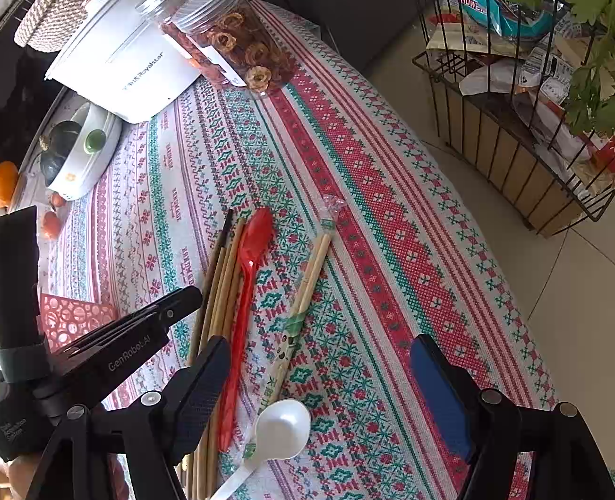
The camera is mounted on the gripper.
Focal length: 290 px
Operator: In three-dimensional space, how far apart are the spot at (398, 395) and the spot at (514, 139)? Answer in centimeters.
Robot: 29.6
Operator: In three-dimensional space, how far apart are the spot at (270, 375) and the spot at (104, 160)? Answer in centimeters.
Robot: 39.2
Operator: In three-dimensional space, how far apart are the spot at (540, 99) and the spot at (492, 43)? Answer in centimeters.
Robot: 6.9
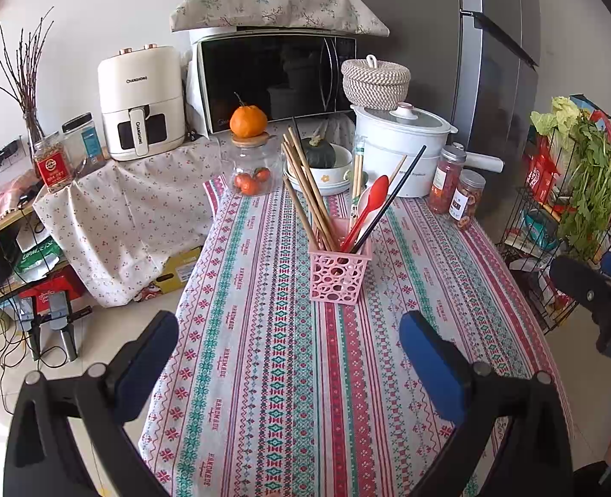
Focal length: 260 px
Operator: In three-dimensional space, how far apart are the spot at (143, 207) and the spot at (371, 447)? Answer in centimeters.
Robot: 73.1
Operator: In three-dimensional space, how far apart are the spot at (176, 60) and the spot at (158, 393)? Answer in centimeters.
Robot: 72.0
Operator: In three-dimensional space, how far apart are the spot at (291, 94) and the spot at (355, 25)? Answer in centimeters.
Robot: 28.7
